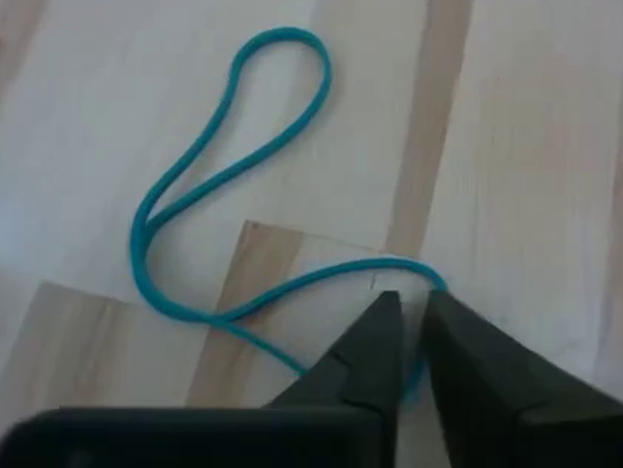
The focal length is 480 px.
Work out how far the spot at (415, 385) is from the camera's viewpoint. (Unit: metres) Number only.
0.081

camera to the spot at (598, 279) distance pls
(Unit: metres) Number only.
0.078

Tell me the distance from the viewpoint to the spot at (597, 184). (Unit: metres) Number only.
0.081

What is the direct line distance between the spot at (206, 214) and the spot at (616, 354) (metres)? Number only.
0.075

